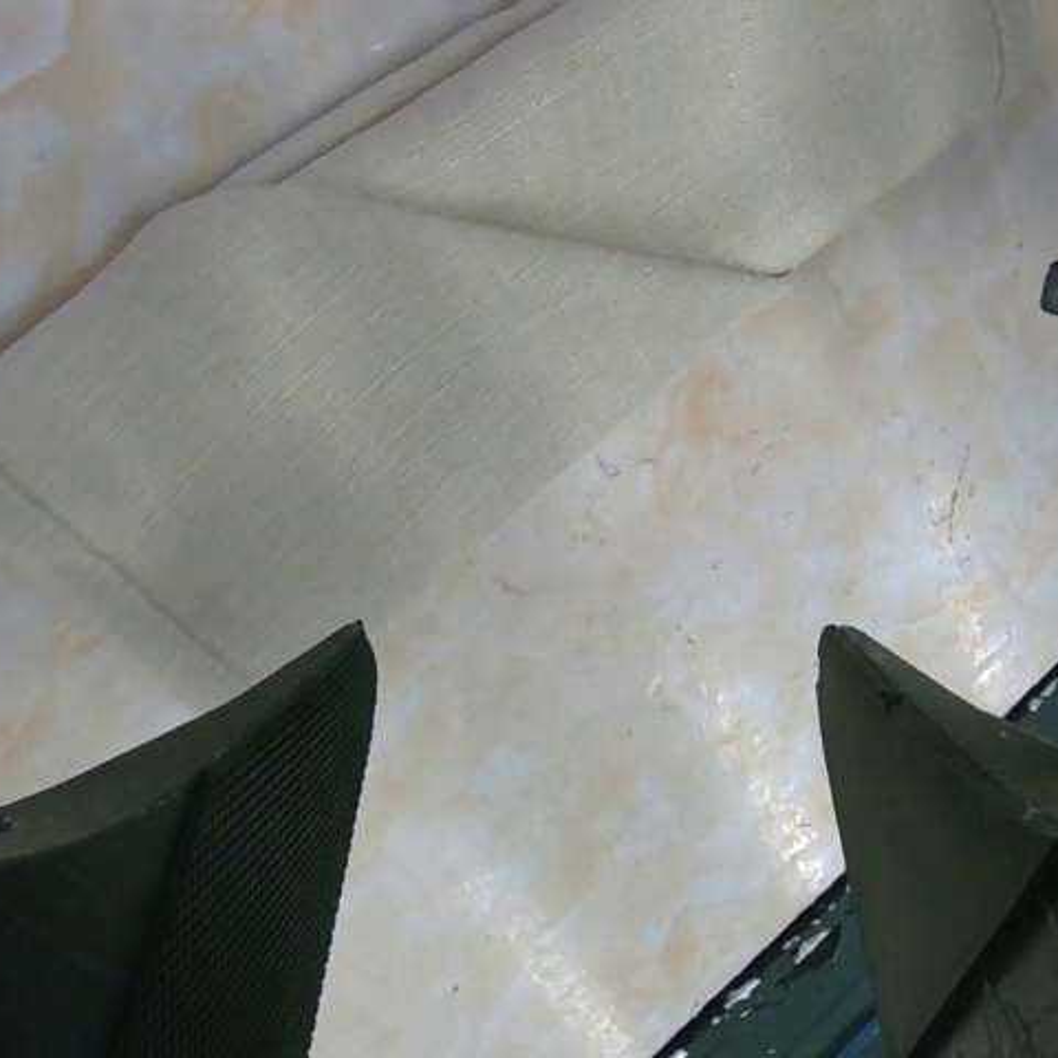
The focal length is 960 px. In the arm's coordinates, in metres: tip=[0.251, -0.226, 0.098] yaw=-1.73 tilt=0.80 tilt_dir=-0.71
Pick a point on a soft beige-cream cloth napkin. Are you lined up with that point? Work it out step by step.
Soft beige-cream cloth napkin: pixel (378, 329)
Going straight down, the gripper lands at: (427, 544)
Error right in the picture ≈ -0.011 m
Error up in the picture ≈ 0.050 m
Picture right, in the arm's axes = (cos(yaw), sin(yaw)) = (cos(-1.73), sin(-1.73)) = (-0.159, -0.987)
Picture up, in the arm's axes = (-sin(yaw), cos(yaw)) = (0.987, -0.159)
Move = error right * picture right + error up * picture up = -0.011 * (-0.159, -0.987) + 0.050 * (0.987, -0.159) = (0.051, 0.003) m
Target = tip + move = (0.251, -0.226) + (0.051, 0.003) = (0.302, -0.223) m
Length of the move = sqrt(0.051^2 + 0.003^2) = 0.051 m
Lined up (within 0.02 m)? 0.051 >= 0.02, so no
